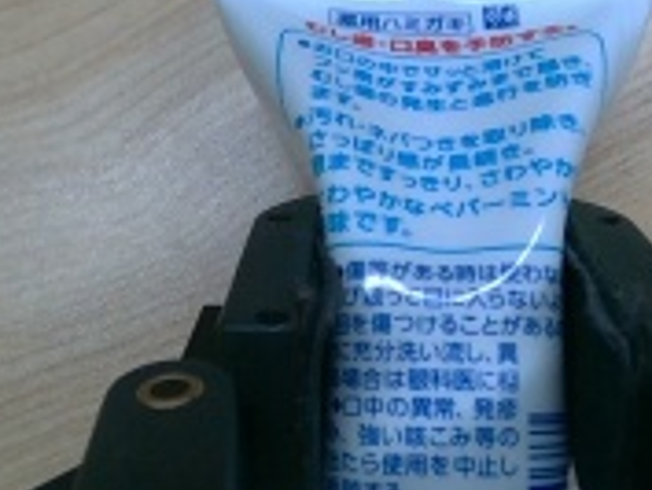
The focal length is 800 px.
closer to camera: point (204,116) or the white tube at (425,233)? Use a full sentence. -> Looking at point (204,116) and the white tube at (425,233), what sits nearer the lens is the white tube at (425,233).
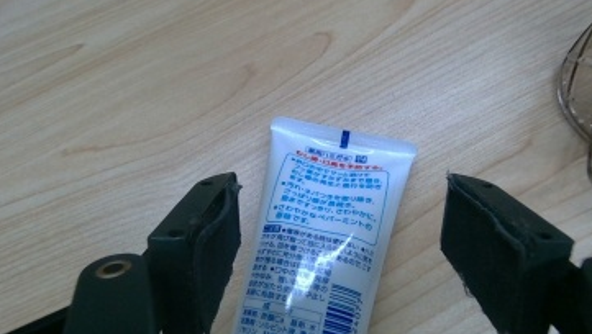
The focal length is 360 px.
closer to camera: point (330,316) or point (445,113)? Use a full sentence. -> Looking at point (330,316) and point (445,113), what sits nearer the lens is point (330,316).
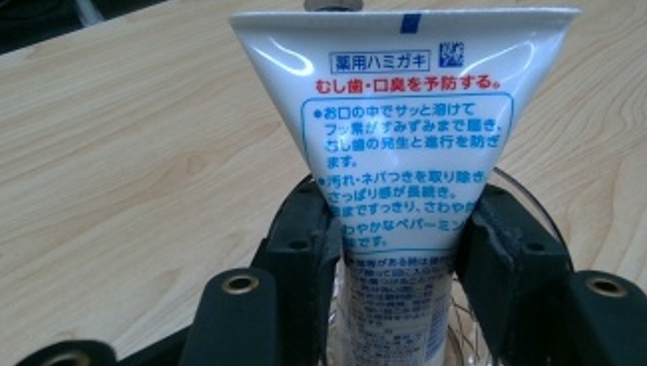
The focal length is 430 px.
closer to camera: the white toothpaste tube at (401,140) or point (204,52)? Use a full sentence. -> Looking at the white toothpaste tube at (401,140) and point (204,52), what sits nearer the lens is the white toothpaste tube at (401,140).
